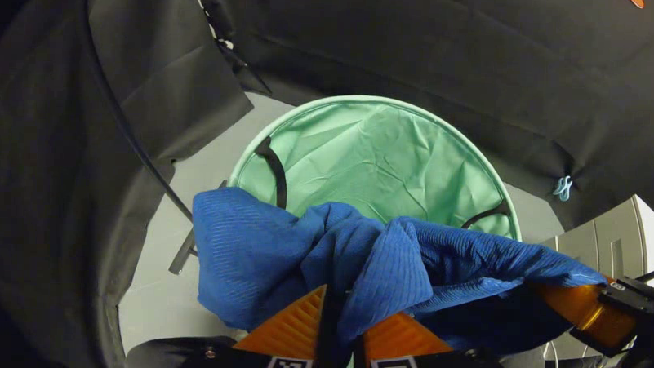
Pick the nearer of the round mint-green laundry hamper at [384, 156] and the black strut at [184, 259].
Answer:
the round mint-green laundry hamper
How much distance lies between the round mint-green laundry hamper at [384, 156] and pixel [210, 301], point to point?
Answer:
about 337 mm
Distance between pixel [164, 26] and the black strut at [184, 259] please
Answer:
about 716 mm
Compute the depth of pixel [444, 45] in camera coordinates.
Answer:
about 548 mm
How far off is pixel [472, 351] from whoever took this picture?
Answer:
about 67 mm
